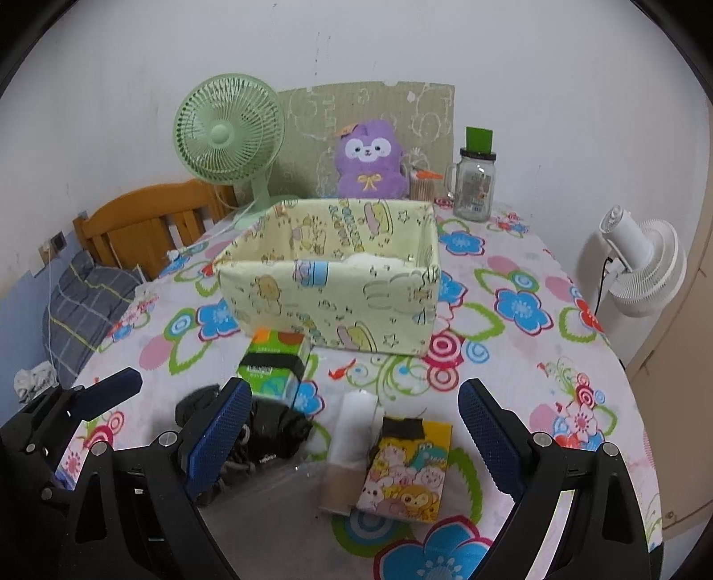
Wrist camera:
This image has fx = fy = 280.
Taking the spot at pixel 374,521 as the closer one, how much farther is the spot at pixel 452,473?

21 mm

Estimate the distance between the camera and the spot at pixel 335,470.

163 mm

The spot at pixel 381,220 nearer to the lens than the spot at pixel 182,220? Yes or no?

Yes

Work out how far the spot at pixel 297,474 is from the camera's viewpoint.

172 mm

Along the viewing direction, how far away is the spot at pixel 584,322?

259 mm

